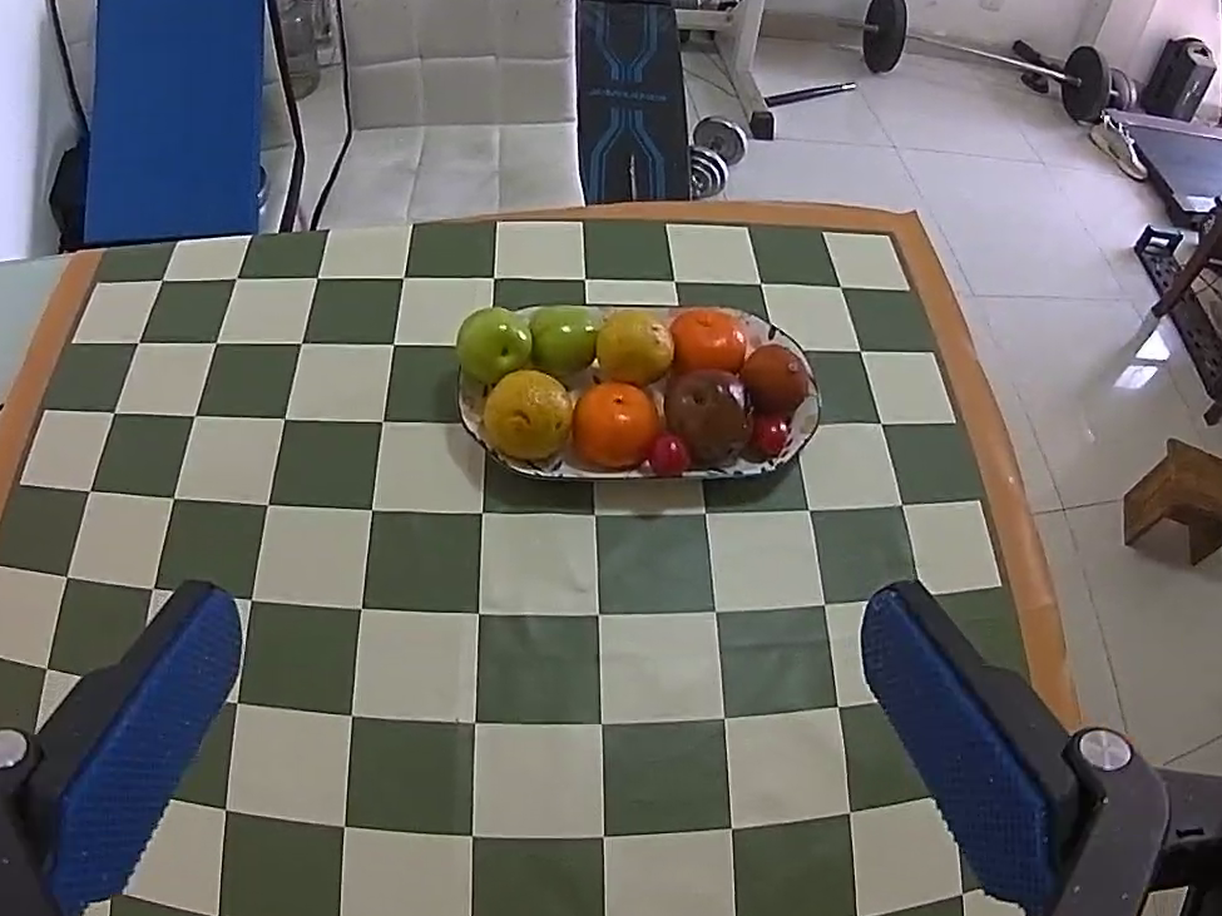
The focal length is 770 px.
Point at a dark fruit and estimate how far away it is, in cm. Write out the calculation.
Pixel: (708, 417)
Edge pixels: (698, 372), (717, 464)
Span in the image = √((717 − 698)² + (464 − 372)²) = 94 px
True span ≈ 6.5 cm
Depth = focal length × true span / span in the image = 770 × 6.5 / 94 = 53.2 cm
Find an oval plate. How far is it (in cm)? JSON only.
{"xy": [493, 446], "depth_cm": 52.7}
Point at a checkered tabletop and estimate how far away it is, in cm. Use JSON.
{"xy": [417, 640], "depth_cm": 47.3}
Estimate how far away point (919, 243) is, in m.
0.710
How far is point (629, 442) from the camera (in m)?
0.516
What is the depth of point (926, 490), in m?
0.544
